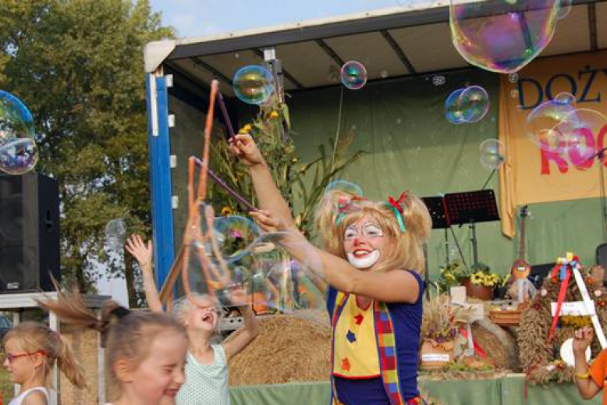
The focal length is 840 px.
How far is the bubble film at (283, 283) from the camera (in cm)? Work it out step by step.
Edges: (251, 287), (324, 287)
Real span ≈ 32.4 cm
Span in the image = 324 − 251 = 73 px
Distance = focal length × real span / span in the image = 840 × 32.4 / 73 = 372.8 cm
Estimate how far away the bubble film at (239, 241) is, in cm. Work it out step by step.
Edges: (233, 214), (233, 262)
Real span ≈ 24.4 cm
Span in the image = 262 − 214 = 48 px
Distance = focal length × real span / span in the image = 840 × 24.4 / 48 = 427.0 cm
